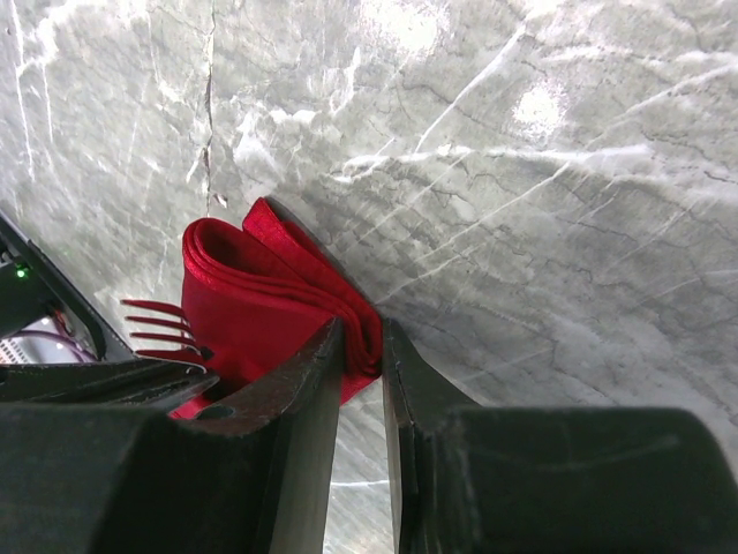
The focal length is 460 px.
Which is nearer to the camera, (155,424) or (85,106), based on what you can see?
(155,424)

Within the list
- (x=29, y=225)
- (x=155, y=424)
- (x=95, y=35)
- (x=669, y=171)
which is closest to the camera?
(x=155, y=424)

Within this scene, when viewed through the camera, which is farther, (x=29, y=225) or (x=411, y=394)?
(x=29, y=225)

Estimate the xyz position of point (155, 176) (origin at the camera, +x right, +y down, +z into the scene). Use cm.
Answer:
(-10.1, -4.5, 20.5)

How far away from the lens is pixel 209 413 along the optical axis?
0.075 meters

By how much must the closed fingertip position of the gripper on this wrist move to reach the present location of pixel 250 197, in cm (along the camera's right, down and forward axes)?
(-4.1, -4.6, 1.5)

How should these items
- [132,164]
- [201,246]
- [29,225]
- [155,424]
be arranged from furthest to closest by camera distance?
[29,225] > [132,164] > [201,246] > [155,424]

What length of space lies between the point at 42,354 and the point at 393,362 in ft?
1.816

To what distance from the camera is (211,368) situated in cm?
20.1

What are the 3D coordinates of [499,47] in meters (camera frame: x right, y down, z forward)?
(0.024, -0.044, 0.088)

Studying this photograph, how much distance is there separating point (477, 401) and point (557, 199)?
0.073 meters

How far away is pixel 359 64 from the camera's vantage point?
10.9cm

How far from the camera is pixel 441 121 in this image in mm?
104

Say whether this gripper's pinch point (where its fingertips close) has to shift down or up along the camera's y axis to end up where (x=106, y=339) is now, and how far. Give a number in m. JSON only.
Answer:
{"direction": "down", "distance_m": 0.044}

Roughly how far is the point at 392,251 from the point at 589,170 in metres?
0.060

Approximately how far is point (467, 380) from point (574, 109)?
8.5 centimetres

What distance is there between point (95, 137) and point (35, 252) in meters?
0.286

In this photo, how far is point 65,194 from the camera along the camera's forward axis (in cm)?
29.8

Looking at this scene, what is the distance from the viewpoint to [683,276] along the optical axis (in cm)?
8.7

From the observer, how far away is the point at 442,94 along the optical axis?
10.0cm

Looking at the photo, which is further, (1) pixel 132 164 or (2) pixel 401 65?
(1) pixel 132 164

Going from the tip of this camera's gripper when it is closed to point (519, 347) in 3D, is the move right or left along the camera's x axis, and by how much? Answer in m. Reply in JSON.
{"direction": "right", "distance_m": 0.043}

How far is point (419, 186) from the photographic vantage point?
4.57 inches

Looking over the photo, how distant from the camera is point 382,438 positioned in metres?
0.190

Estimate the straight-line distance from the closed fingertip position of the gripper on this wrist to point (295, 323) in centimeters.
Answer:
2.5

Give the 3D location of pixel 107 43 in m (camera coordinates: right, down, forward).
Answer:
(-0.105, -0.090, 0.175)

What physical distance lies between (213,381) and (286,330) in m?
0.061
